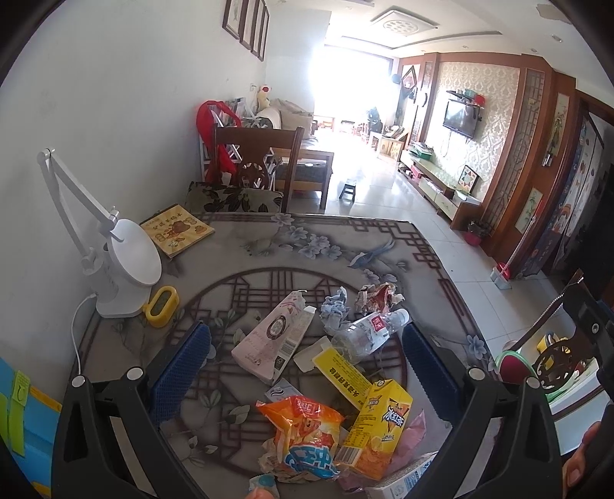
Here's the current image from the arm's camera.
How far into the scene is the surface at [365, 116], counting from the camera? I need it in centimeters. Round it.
443 cm

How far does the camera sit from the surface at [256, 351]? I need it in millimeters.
333 mm

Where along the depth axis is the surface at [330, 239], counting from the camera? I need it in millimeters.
632 mm

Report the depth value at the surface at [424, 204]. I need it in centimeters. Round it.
279 cm

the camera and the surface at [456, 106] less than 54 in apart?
no

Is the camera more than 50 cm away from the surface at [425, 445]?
no

